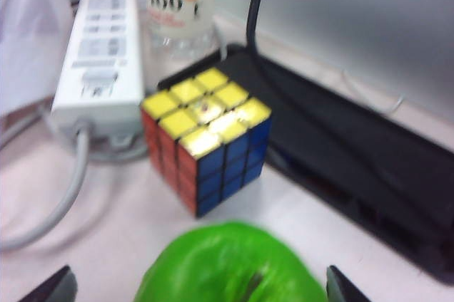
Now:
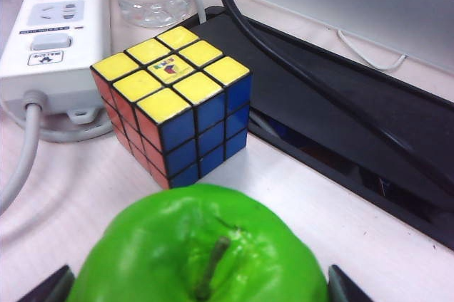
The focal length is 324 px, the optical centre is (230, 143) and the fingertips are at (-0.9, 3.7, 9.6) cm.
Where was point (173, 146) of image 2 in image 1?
[204, 177]
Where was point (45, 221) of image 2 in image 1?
[87, 235]
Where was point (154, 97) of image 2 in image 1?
[192, 136]
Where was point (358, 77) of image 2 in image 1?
[360, 118]
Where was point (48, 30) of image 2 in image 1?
[96, 64]
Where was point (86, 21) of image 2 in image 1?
[128, 56]
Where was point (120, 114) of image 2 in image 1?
[159, 146]
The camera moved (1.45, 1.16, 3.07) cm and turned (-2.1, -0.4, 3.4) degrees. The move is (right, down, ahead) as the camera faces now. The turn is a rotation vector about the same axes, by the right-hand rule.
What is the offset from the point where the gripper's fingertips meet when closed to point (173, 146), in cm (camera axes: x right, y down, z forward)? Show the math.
Match in image 1: (204, 177)
Lens distortion: small
Without the rotation = (204, 177) rotated by (2.1, 0.4, -3.4) degrees = (208, 166)
Shift in x = 208 - 173 = 35 px
Pixels from centre = 208 - 230 = -22 px
Depth = (focal length × move right - pixels from centre × move ahead) / shift = (324 × 1.45 - (-22) × 3.07) / 35 = (469.8 - (-67.54)) / 35 = 537.34 / 35 = 15.4 cm
Right of the camera = (x - centre x) × depth / focal length = (173 - 230) × 15.4 / 324 = -2.7 cm
Down from the camera = (y - centre y) × depth / focal length = (146 - 143) × 15.4 / 324 = 0.1 cm
Offset = (right, down, depth) - fingertips = (-2.7, 0.1, 15.4) - (-0.9, 3.7, 9.6) = (-1.8, -3.6, 5.8) cm
If I closed now, would that point be between the fingertips? no
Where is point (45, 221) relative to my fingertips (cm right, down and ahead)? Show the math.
Match in image 1: (87, 235)
Lens distortion: small
Without the rotation = (87, 235) rotated by (2.1, 0.4, -3.4) degrees = (96, 230)
Shift in x = 96 - 45 = 51 px
Pixels from centre = 96 - 230 = -134 px
Depth = (focal length × move right - pixels from centre × move ahead) / shift = (324 × 1.45 - (-134) × 3.07) / 51 = (469.8 - (-411.38)) / 51 = 881.18 / 51 = 17.3 cm
Right of the camera = (x - centre x) × depth / focal length = (45 - 230) × 17.3 / 324 = -9.9 cm
Down from the camera = (y - centre y) × depth / focal length = (221 - 143) × 17.3 / 324 = 4.2 cm
Offset = (right, down, depth) - fingertips = (-9.9, 4.2, 17.3) - (-0.9, 3.7, 9.6) = (-9.0, 0.5, 7.7) cm
If I closed now, would that point be between the fingertips? no
